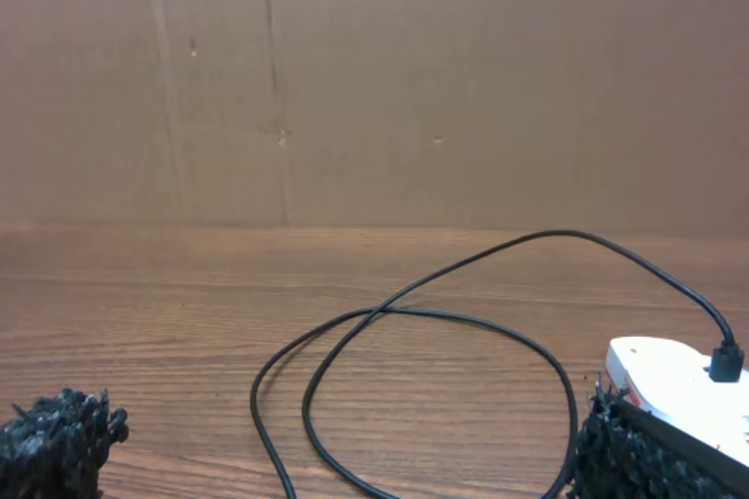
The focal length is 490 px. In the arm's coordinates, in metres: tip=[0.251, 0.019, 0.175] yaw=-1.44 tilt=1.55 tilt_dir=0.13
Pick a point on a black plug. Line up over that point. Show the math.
Black plug: pixel (728, 354)
Where the gripper would land: below the picture
Gap right in the picture ≈ 0.208 m
Gap up in the picture ≈ 0.151 m
Picture right, in the arm's axes = (cos(yaw), sin(yaw)) = (cos(-1.44), sin(-1.44)) = (0.130, -0.991)
Picture up, in the arm's axes = (-sin(yaw), cos(yaw)) = (0.991, 0.130)
Move = gap right × picture right + gap up × picture up = 0.208 × (0.130, -0.991) + 0.151 × (0.991, 0.130) = (0.177, -0.186) m
Goal = tip + move = (0.251, 0.019) + (0.177, -0.186) = (0.428, -0.167) m
Distance to move = √(0.177² + (-0.186)²) = 0.257 m
Lined up before the move (within 0.02 m)? 0.257 ≥ 0.02, so no
